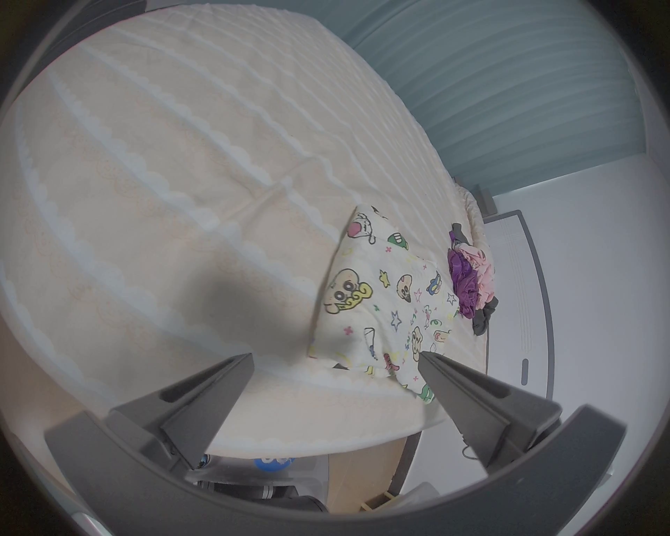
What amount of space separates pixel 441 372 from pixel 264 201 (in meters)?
0.18

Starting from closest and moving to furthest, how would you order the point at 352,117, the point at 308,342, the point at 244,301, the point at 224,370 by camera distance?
the point at 224,370
the point at 244,301
the point at 308,342
the point at 352,117

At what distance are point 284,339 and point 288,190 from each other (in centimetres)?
14.6

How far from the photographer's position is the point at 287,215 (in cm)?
17.2

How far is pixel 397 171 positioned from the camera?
1.288 ft

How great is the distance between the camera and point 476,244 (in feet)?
2.96

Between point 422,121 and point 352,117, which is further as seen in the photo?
point 422,121

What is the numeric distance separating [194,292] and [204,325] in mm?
25

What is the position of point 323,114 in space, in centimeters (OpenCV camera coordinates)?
(-1.8, -26.6, 25.4)

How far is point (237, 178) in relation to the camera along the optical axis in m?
0.14

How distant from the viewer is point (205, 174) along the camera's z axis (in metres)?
0.13

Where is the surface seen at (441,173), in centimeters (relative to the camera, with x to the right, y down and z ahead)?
(58.2, -51.4, 82.1)

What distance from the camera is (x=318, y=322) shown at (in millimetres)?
161

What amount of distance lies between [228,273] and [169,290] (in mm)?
45

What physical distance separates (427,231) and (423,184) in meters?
0.20

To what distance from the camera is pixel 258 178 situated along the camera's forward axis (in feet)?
0.52

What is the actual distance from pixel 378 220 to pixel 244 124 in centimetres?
19.6

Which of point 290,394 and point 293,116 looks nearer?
point 290,394

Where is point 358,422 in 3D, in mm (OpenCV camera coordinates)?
(30, 192, 181)

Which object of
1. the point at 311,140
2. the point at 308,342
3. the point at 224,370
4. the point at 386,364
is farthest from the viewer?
the point at 311,140

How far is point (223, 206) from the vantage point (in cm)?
13.2

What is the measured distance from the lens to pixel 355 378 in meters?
0.19

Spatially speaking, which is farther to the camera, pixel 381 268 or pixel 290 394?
pixel 381 268
